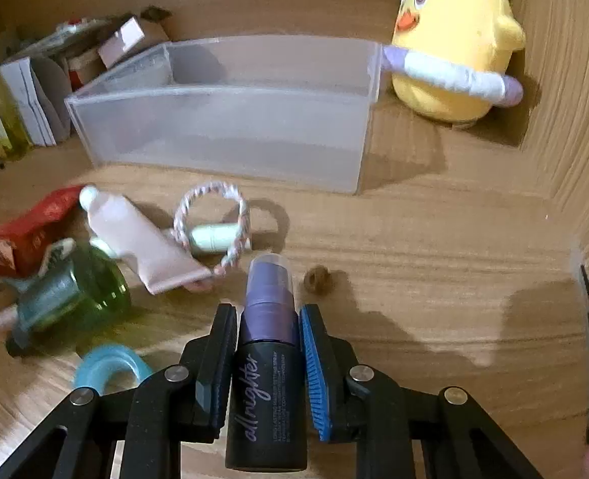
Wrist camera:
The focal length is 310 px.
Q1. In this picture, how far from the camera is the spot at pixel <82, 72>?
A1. 295 mm

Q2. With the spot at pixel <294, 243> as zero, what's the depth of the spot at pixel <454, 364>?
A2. -56 mm

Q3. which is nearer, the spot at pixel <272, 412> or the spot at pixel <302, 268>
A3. The spot at pixel <272, 412>

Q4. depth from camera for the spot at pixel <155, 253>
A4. 147 mm

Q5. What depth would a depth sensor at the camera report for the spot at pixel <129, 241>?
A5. 157 mm

